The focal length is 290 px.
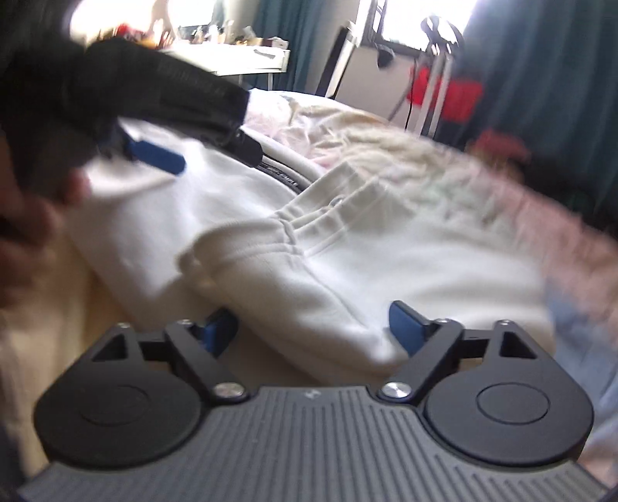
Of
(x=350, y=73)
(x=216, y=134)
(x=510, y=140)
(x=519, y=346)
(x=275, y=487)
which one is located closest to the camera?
(x=275, y=487)

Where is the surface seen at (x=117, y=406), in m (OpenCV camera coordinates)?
(-0.042, 0.035, 0.043)

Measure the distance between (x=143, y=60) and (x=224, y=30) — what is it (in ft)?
6.128

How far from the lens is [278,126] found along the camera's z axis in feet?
1.562

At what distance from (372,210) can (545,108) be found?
63.10 inches

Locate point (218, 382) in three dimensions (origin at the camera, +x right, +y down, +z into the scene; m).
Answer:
(-0.023, 0.033, 0.060)

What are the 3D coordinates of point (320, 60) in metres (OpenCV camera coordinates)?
(0.031, -1.280, 1.737)

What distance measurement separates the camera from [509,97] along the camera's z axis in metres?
1.162

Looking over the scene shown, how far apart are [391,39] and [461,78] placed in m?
0.814

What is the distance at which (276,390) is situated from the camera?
2.27 inches

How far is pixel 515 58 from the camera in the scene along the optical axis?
1026 mm

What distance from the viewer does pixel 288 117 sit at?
51.7 centimetres

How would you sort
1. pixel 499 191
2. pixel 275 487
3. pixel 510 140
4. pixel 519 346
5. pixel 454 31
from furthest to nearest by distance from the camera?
pixel 510 140
pixel 454 31
pixel 499 191
pixel 519 346
pixel 275 487

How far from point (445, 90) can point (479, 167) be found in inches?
30.82

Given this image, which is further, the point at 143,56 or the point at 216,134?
the point at 216,134

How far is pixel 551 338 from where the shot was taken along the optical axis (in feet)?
0.535

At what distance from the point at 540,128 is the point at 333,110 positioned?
1.364 metres

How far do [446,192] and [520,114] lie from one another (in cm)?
132.3

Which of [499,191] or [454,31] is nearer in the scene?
[499,191]

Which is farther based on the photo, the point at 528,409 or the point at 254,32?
the point at 254,32

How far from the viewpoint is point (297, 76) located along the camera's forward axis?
1.762m

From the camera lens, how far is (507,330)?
0.078 m

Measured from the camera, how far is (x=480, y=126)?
1327mm
